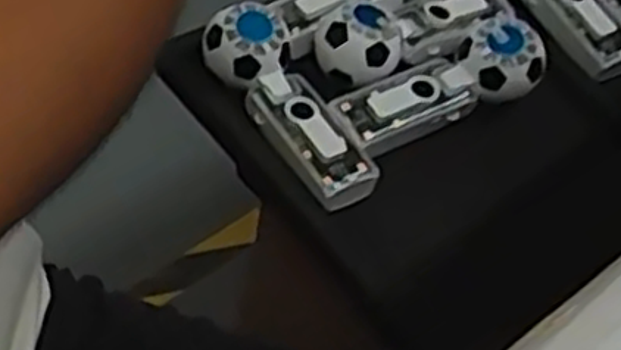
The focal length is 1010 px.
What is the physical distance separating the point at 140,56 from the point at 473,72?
471 mm

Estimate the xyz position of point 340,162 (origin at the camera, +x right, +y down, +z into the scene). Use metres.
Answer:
(0.020, -0.008, 0.697)

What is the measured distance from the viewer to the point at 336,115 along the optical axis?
716mm

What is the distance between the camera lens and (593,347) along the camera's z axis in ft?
0.795

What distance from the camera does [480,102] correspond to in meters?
0.761

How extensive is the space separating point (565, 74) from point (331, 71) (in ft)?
0.595

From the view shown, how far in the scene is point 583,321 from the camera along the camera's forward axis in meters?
0.249

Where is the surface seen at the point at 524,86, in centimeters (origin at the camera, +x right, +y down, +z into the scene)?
(15.3, -6.4, 74.8)

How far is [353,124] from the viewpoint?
2.344 ft

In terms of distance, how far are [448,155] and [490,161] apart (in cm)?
3.3

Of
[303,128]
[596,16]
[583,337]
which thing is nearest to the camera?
[583,337]

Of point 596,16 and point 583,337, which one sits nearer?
point 583,337

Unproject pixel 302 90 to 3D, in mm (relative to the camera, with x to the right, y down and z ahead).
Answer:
(-6, -60, 722)

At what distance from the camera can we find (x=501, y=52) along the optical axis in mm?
750

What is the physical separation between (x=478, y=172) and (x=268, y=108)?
6.71 inches

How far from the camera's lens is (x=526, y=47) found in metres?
0.757

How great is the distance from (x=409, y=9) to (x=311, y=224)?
0.706 ft

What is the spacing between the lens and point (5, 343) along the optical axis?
36.4cm

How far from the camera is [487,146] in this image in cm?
76.1

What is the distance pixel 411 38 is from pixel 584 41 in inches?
5.70

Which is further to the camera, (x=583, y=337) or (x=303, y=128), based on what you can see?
(x=303, y=128)

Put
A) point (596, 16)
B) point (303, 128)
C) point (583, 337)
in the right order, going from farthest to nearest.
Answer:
point (596, 16) > point (303, 128) > point (583, 337)
